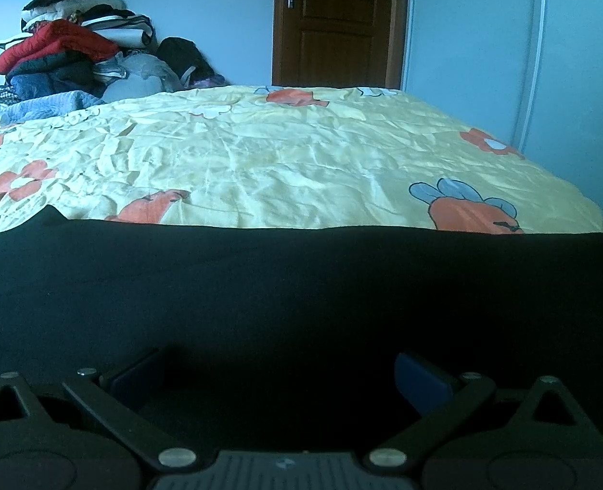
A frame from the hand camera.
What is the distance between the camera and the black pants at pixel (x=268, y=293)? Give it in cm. 17.0 centimeters.
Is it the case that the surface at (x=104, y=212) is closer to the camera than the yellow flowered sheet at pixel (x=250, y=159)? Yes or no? Yes.
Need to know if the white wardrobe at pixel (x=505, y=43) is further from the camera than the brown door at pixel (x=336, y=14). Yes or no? No.
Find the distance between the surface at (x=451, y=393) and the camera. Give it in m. 0.090 meters.
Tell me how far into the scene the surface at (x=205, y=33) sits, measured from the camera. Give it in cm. 204.0 centimeters.
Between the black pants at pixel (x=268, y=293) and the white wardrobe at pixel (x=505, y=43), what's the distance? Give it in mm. 977 millimeters.
